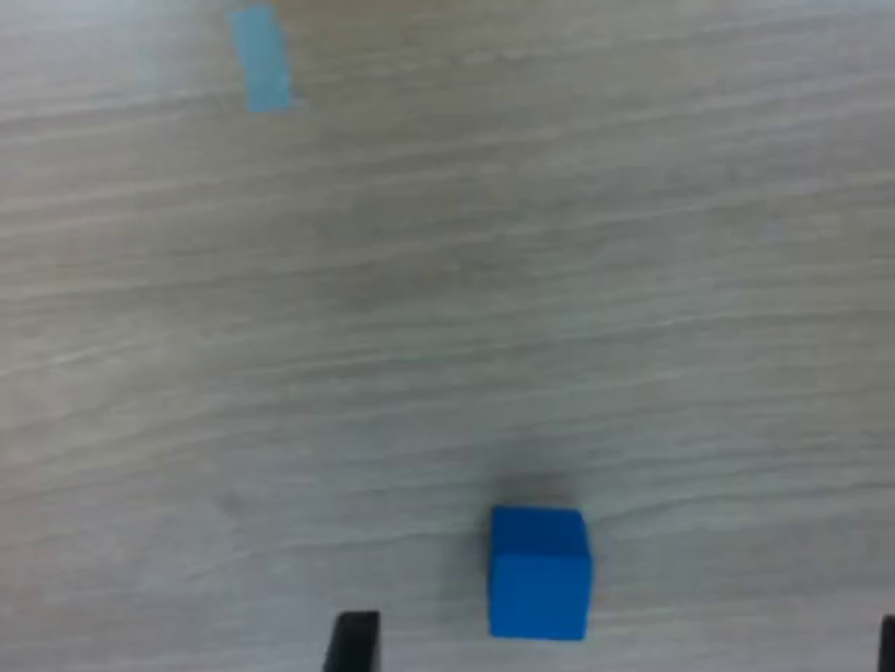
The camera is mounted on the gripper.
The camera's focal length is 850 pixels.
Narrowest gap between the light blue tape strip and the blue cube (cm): 11.9
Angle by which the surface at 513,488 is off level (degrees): 0
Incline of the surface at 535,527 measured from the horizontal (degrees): 89
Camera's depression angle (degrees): 72
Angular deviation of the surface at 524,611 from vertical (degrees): 87
